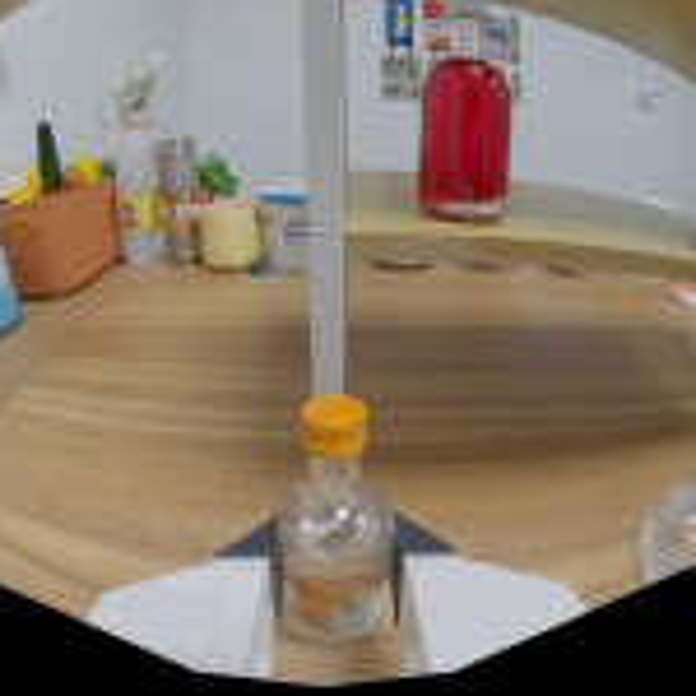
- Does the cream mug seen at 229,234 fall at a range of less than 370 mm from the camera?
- No.
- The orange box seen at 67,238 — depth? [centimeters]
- 44.4 cm.
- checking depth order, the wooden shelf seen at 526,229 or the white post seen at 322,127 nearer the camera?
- The white post.
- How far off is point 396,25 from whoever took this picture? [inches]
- 56.4 in.
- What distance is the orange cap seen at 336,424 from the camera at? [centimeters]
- 9.6 cm.
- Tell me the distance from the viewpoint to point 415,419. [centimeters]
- 29.2 cm.
